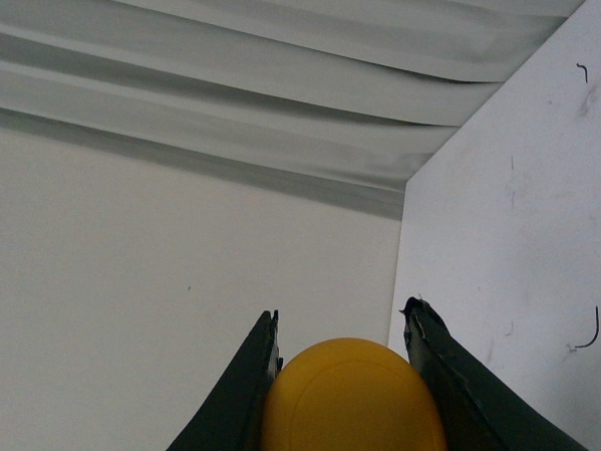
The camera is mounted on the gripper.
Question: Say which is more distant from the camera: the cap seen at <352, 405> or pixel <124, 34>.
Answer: pixel <124, 34>

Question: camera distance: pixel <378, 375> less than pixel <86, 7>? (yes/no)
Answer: yes

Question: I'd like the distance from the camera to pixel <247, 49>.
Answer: 52.4cm

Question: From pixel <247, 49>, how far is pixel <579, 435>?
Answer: 54.2cm

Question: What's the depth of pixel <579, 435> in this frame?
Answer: 33.6cm

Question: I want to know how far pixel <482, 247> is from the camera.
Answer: 54.7cm

